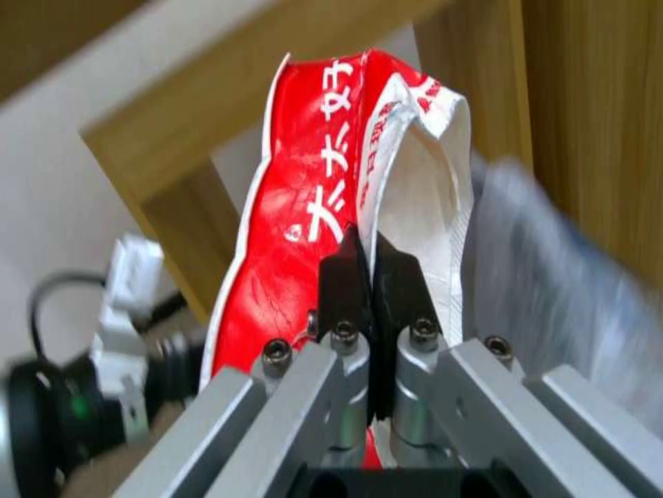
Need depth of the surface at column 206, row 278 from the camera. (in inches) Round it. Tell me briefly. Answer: Looks like 23 in.
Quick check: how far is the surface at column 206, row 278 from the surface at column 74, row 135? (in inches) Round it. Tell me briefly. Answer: approx 25 in
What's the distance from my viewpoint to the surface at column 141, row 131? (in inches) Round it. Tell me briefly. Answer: That's 18 in.
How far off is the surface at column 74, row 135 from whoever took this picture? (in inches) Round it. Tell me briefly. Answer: Looks like 36 in.
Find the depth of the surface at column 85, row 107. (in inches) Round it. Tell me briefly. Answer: Around 35 in.
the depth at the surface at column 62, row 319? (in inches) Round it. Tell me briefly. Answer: 42 in from the camera.
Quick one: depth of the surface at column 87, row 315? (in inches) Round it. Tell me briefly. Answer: It's roughly 43 in from the lens.
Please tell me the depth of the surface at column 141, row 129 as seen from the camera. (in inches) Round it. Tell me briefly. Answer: Its depth is about 18 in.
